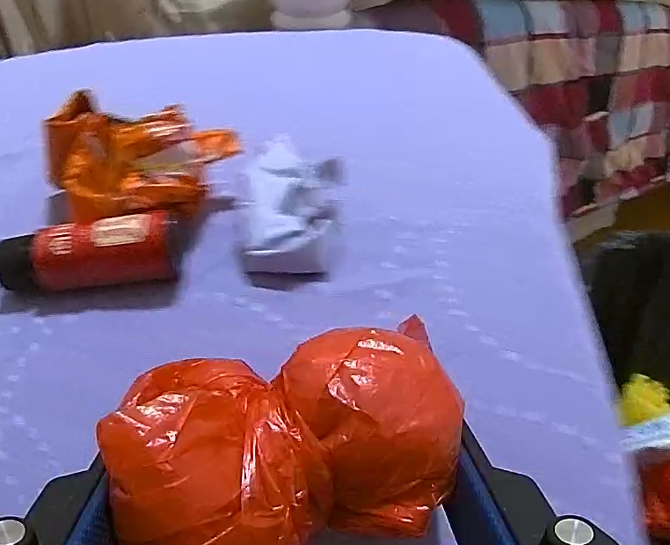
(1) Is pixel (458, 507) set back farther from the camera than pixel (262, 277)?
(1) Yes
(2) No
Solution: 2
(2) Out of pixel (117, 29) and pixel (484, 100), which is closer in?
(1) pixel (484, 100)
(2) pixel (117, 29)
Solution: 1
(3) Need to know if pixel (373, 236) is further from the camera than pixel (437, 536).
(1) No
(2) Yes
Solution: 2
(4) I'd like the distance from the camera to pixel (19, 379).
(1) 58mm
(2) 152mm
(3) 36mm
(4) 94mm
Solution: 2
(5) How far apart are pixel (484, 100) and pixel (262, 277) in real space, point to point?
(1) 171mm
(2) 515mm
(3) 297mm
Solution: 1
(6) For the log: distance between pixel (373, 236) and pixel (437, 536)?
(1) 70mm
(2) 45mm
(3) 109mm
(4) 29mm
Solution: 3
